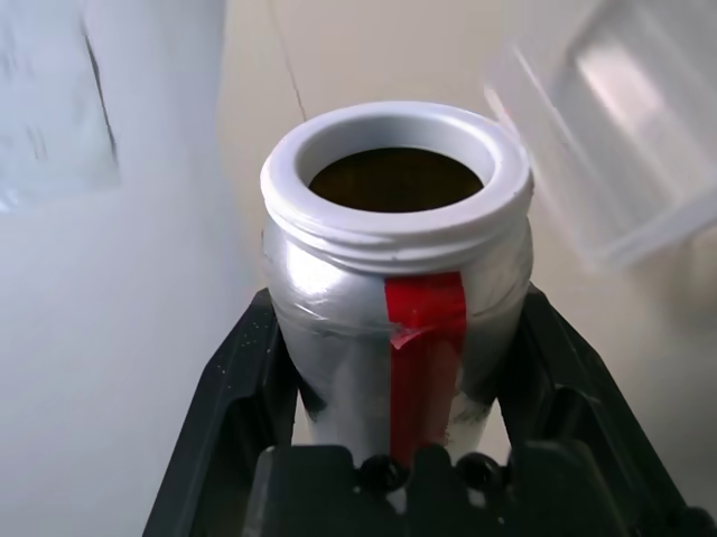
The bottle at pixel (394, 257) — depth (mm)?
66
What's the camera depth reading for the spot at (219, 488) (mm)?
70
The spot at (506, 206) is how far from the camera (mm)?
68
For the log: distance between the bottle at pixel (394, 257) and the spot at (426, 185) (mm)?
36
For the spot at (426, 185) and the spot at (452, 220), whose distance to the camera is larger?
spot at (426, 185)
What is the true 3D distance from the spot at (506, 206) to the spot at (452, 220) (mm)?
10
